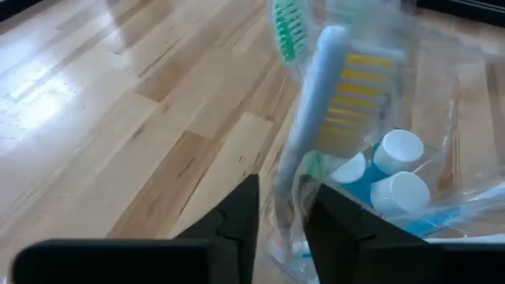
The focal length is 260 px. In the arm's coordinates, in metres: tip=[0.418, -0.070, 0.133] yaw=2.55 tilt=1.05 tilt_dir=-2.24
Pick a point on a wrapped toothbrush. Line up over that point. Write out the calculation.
Wrapped toothbrush: at (316, 118)
Going straight down, the gripper lands at: (277, 188)
Offset right in the image: about 0.001 m
Offset up in the image: about -0.004 m
Image right, in the arm's axes = (cos(yaw), sin(yaw)) = (cos(2.55), sin(2.55)) = (-0.830, 0.558)
Image up, in the arm's axes = (-sin(yaw), cos(yaw)) = (-0.558, -0.830)
Move = offset right * image right + offset up * image up = 0.001 * (-0.830, 0.558) + (-0.004) * (-0.558, -0.830) = (0.001, 0.004) m
New position = tip + move = (0.418, -0.070) + (0.001, 0.004) = (0.419, -0.066) m
Distance to move = sqrt(0.001^2 + 0.004^2) = 0.004 m
Already lined up (within 0.02 m)? 0.004 < 0.02, so yes
